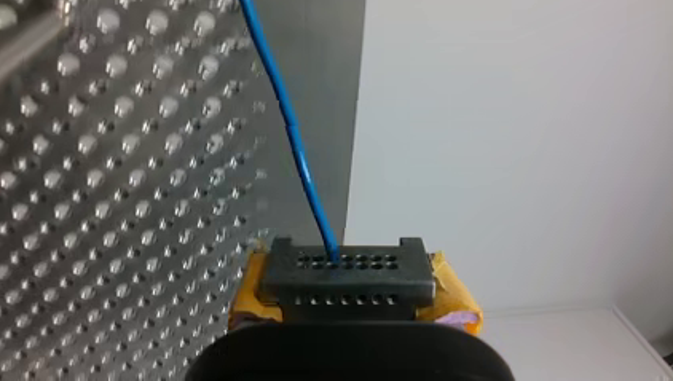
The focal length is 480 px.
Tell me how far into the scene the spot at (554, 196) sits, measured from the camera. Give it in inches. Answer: 46.9 in
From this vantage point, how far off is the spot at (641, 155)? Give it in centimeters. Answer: 117.8 cm
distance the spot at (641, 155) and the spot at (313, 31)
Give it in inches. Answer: 48.0 in
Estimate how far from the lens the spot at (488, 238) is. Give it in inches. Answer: 48.6 in
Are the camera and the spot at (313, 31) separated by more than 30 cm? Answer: no
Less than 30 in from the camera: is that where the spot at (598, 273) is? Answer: no
